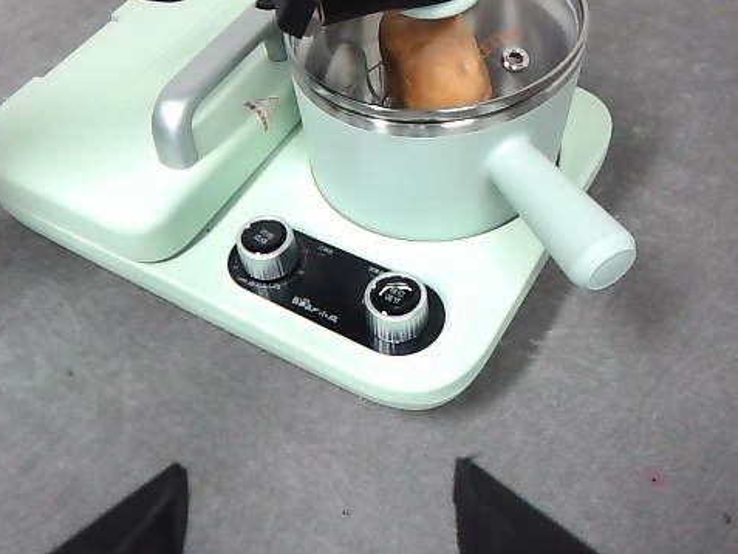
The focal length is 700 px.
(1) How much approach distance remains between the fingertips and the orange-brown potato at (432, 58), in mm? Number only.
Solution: 283
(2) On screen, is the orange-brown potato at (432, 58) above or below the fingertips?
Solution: above
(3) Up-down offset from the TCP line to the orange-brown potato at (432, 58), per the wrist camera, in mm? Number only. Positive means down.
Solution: -67
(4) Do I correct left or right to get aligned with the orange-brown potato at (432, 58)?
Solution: right
